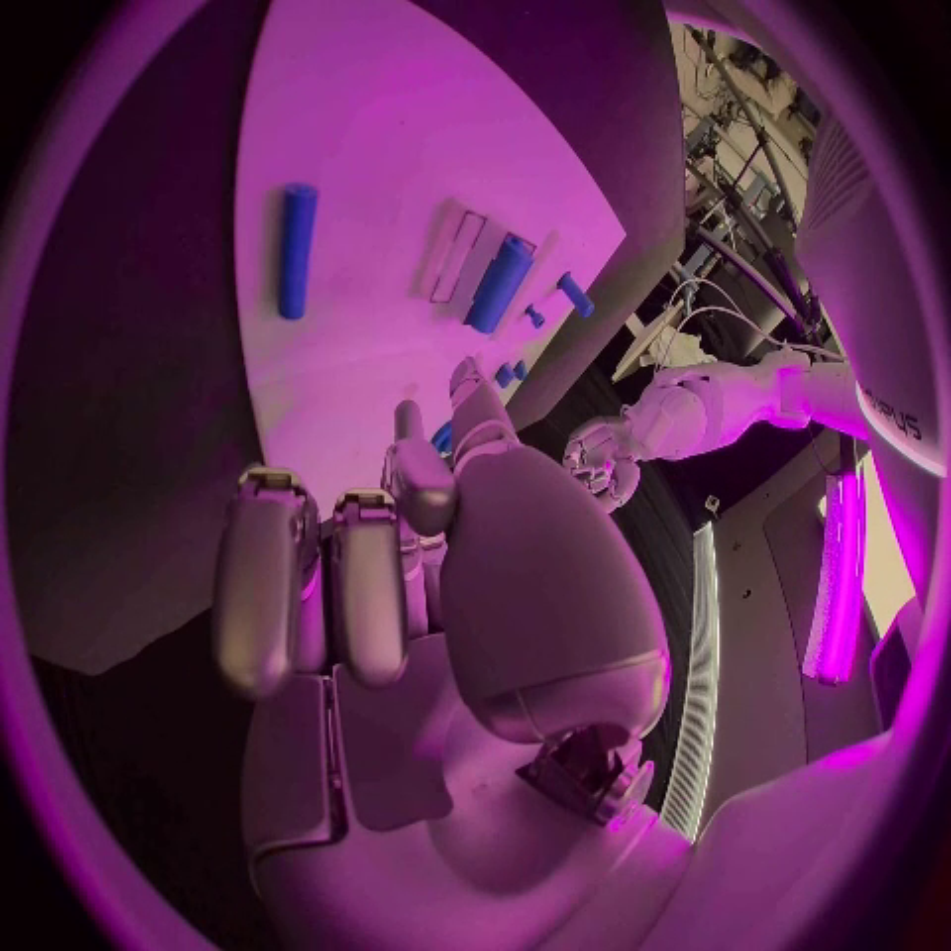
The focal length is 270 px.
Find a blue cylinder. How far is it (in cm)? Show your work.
Pixel: (500, 282)
Opposite edges: (474, 328), (522, 243)
Span in the image = √((522 − 474)² + (328 − 243)²) = 98 px
Physical span ≈ 6.1 cm
Depth = focal length × physical span ÷ span in the image = 270 × 6.1 ÷ 98 = 16.8 cm
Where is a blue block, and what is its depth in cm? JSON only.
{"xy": [565, 282], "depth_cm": 24.0}
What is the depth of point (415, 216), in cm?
11.7
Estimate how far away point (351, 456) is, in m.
0.259
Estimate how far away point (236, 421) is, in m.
0.135
